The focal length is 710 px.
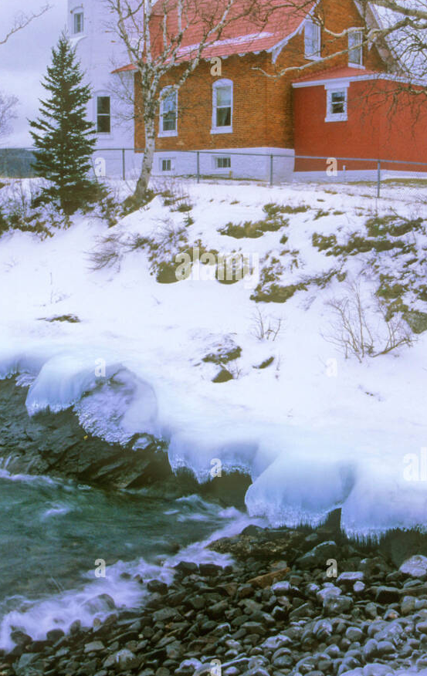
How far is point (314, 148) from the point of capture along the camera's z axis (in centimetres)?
2293

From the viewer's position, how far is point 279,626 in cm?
610

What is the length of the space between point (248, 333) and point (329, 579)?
19.1 feet

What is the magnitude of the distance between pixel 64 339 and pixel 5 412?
1.63 m

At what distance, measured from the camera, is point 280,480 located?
7888mm

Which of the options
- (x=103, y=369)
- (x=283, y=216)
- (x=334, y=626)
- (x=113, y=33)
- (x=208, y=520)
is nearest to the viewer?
(x=334, y=626)

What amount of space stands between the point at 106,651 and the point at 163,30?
16.4m

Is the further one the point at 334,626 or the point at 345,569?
the point at 345,569

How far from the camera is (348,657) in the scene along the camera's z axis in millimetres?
5551

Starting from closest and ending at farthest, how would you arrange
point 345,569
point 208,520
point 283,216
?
point 345,569 → point 208,520 → point 283,216

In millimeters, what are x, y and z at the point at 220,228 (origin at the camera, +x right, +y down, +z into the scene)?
(153, -2418, 15573)

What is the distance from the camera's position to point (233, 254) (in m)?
14.6

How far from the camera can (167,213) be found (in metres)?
17.2

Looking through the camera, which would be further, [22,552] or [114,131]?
[114,131]

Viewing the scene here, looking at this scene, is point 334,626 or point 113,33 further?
point 113,33

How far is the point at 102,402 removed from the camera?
10.2 meters

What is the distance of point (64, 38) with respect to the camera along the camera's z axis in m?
20.9

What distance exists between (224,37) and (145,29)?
6075mm

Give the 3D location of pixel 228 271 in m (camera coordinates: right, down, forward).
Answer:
(0.31, -1.35, 14.29)

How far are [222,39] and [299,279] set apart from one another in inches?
552

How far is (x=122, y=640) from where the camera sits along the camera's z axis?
6001 millimetres

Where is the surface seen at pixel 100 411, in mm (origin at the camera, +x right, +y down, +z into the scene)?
(-1583, 1029, 10109)

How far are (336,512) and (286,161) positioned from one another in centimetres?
1747
